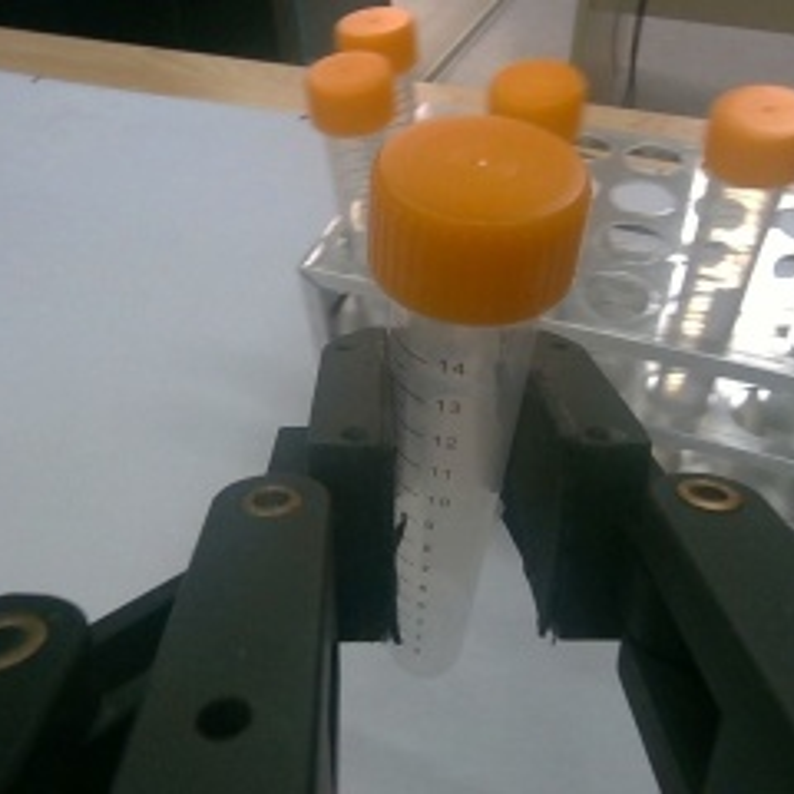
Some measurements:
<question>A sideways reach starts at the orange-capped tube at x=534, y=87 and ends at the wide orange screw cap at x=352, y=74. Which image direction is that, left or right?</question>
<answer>left</answer>
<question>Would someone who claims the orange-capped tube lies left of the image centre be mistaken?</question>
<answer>yes</answer>
